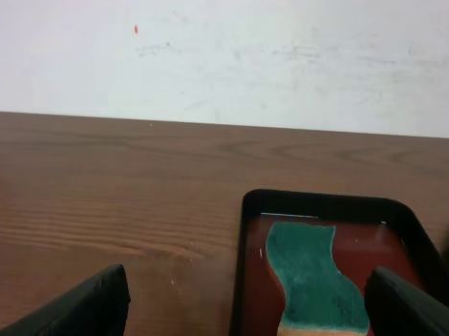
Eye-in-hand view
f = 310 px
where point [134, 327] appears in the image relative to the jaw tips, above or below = Below
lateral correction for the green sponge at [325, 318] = Right 2 inches
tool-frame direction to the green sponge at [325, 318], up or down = Down
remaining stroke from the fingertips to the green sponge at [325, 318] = 4 inches
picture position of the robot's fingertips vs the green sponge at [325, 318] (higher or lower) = Higher
